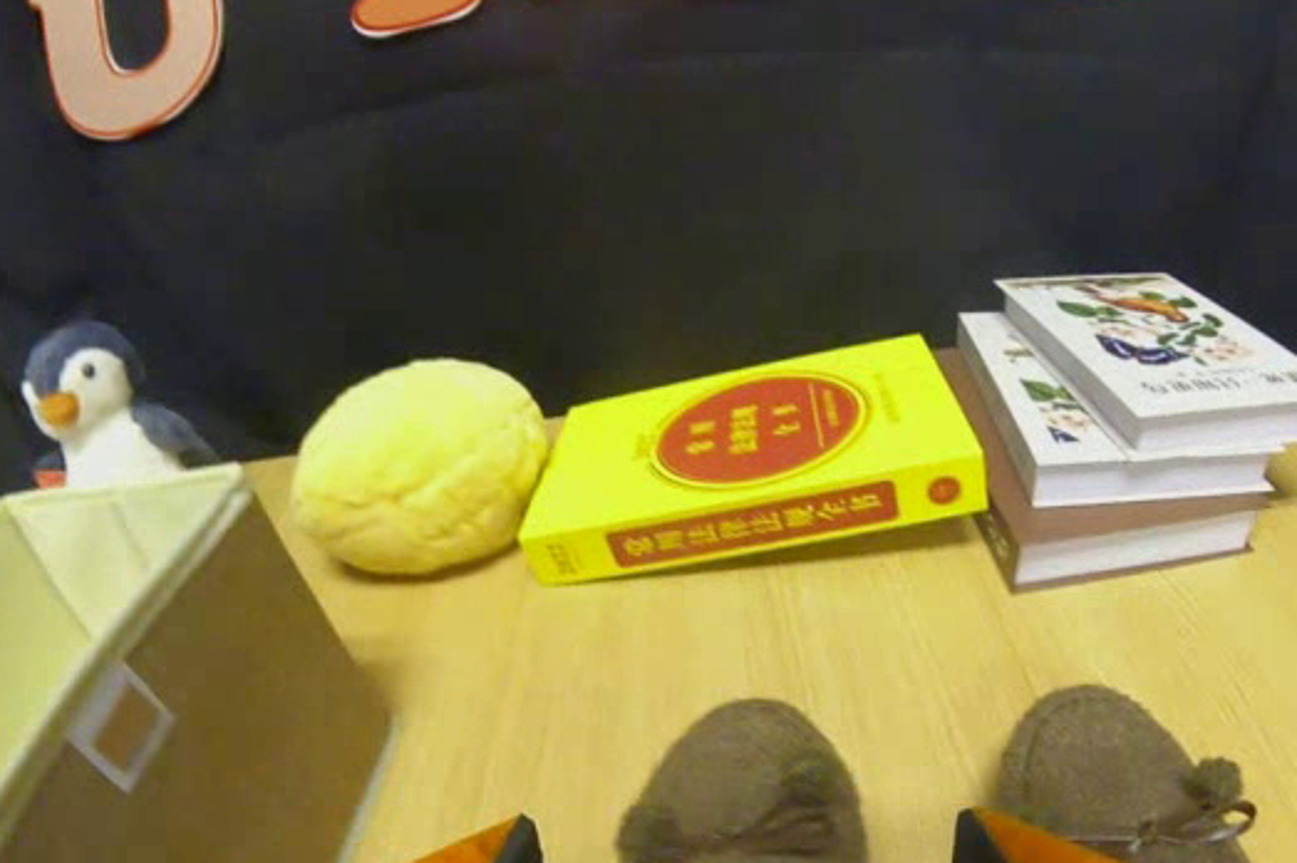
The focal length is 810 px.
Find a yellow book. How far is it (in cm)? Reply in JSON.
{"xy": [814, 447], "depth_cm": 45.1}
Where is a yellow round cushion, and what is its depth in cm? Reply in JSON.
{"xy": [417, 464], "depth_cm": 41.7}
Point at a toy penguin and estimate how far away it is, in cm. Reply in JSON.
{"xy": [120, 435], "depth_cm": 47.5}
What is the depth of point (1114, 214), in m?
0.636
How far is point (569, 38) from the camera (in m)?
0.534
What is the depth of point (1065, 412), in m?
0.449
